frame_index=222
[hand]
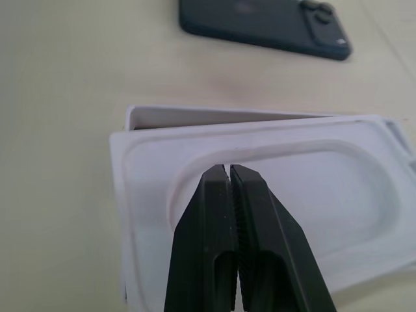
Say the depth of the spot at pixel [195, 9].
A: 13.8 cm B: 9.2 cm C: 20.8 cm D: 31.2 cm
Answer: C
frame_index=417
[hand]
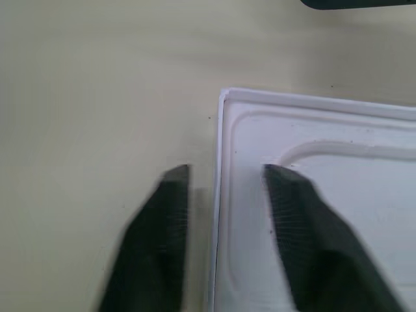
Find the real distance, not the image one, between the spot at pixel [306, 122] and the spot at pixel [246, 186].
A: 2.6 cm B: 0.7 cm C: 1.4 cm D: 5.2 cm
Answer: D
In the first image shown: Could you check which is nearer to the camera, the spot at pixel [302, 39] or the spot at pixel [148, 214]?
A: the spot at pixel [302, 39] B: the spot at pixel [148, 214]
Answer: B
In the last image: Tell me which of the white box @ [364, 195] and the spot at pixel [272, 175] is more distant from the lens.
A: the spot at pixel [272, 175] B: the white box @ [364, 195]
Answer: B
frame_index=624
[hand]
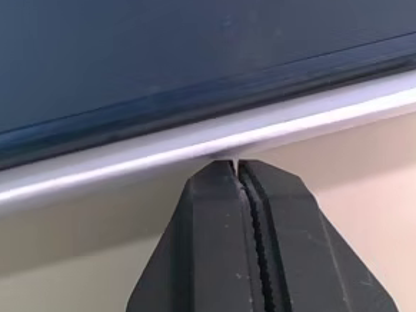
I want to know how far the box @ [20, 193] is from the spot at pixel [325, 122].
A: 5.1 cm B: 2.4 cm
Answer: A
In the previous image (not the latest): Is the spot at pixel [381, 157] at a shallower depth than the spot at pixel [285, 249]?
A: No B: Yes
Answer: A
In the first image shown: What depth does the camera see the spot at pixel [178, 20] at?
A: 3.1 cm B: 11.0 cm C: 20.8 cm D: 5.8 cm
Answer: C
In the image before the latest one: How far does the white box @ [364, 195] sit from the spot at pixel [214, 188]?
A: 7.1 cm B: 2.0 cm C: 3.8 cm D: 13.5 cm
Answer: A
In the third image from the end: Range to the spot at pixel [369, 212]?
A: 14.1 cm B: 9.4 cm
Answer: A
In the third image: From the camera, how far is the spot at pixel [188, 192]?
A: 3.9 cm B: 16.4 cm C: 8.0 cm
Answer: C
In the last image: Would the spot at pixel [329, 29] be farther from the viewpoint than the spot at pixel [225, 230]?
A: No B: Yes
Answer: B
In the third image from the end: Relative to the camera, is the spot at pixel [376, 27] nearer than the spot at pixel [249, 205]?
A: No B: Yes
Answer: A
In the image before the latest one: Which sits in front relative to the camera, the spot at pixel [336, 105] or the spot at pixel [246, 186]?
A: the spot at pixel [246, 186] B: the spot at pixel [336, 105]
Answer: A
